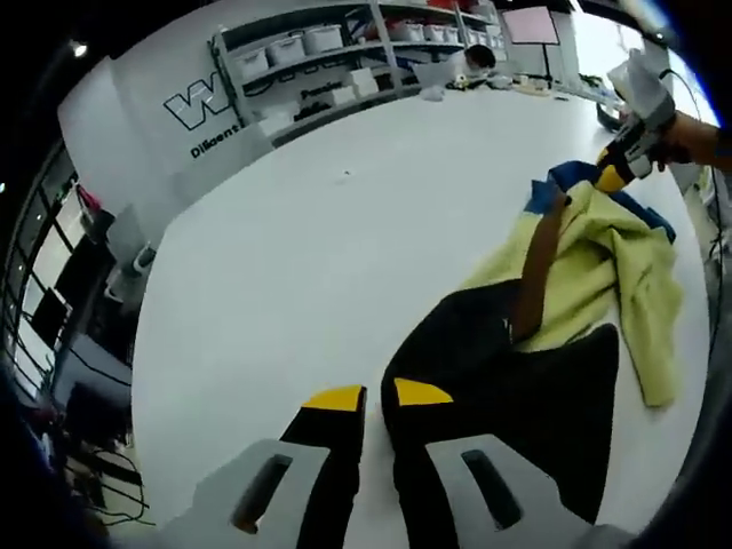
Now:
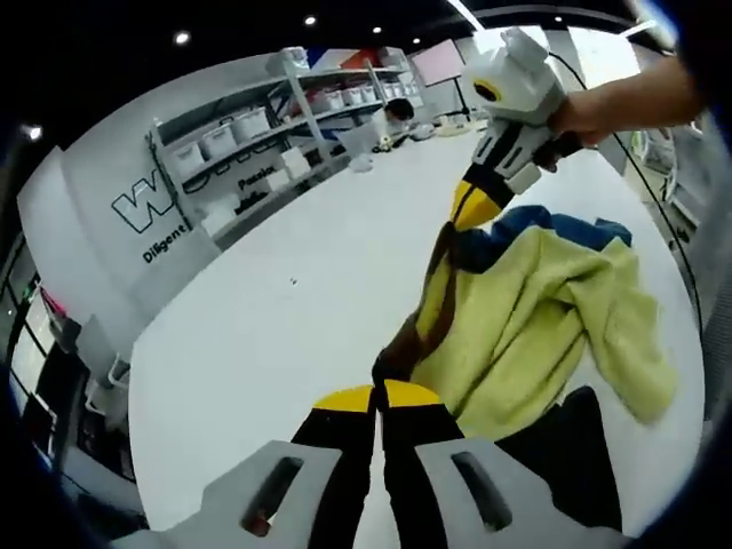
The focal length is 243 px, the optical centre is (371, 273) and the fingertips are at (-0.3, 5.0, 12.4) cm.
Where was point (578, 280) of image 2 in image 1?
[620, 234]
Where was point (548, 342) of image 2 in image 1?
[582, 278]
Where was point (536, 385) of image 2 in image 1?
[565, 312]
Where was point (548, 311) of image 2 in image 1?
[587, 251]
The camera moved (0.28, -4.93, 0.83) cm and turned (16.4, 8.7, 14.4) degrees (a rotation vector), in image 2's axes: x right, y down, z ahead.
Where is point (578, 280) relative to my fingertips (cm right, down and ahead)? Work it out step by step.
Same point in image 1: (620, 234)
Lens distortion: too large to triangulate
Estimated depth ≈ 15.4 cm
Right of the camera ≈ 18.0 cm
Down from the camera ≈ 0.6 cm
From the fingertips = (right, down, depth) - fingertips = (18.0, 0.6, 15.4) - (-0.3, 5.0, 12.4) = (18.3, -4.4, 3.0) cm
Between the fingers? no
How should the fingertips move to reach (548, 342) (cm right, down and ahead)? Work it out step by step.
Same point in image 1: (582, 278)
Lens distortion: too large to triangulate
Estimated depth ≈ 15.5 cm
Right of the camera ≈ 14.6 cm
Down from the camera ≈ 5.7 cm
From the fingertips = (right, down, depth) - fingertips = (14.6, 5.7, 15.5) - (-0.3, 5.0, 12.4) = (14.9, 0.7, 3.1) cm
Between the fingers? no
